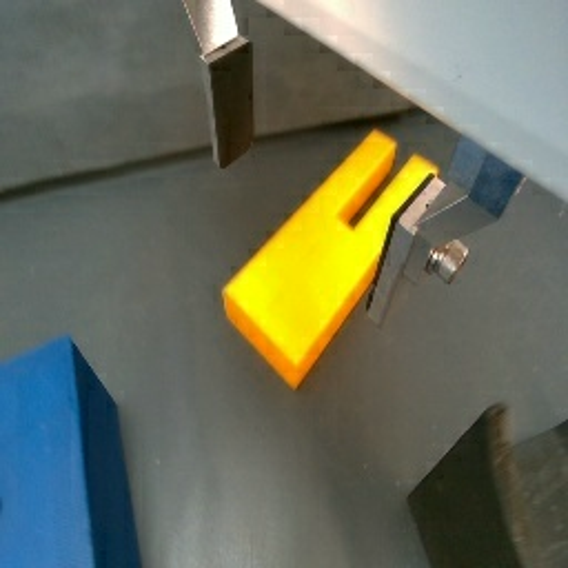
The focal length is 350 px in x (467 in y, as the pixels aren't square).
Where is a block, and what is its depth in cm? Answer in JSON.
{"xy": [293, 296], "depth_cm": 18.4}
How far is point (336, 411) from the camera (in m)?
0.175
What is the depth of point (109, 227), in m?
0.234
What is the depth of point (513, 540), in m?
0.095
